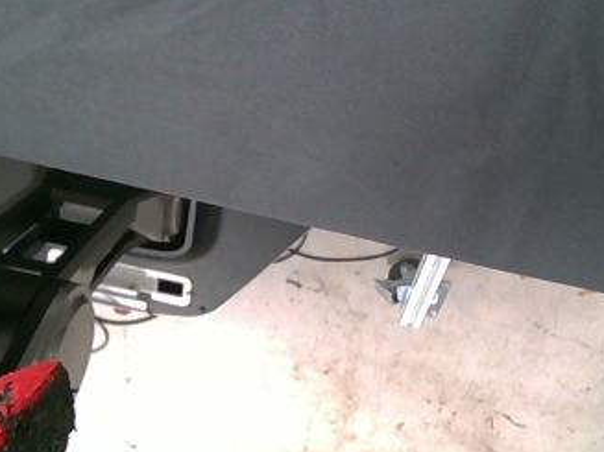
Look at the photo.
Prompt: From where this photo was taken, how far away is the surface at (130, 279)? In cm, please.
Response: 107.6 cm

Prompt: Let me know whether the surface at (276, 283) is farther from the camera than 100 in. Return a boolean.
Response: False

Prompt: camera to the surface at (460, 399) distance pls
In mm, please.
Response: 1667 mm

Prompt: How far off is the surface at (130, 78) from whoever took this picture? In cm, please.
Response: 24.6 cm

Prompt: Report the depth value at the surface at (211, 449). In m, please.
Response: 1.840 m

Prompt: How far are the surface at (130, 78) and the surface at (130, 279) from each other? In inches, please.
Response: 34.0 in

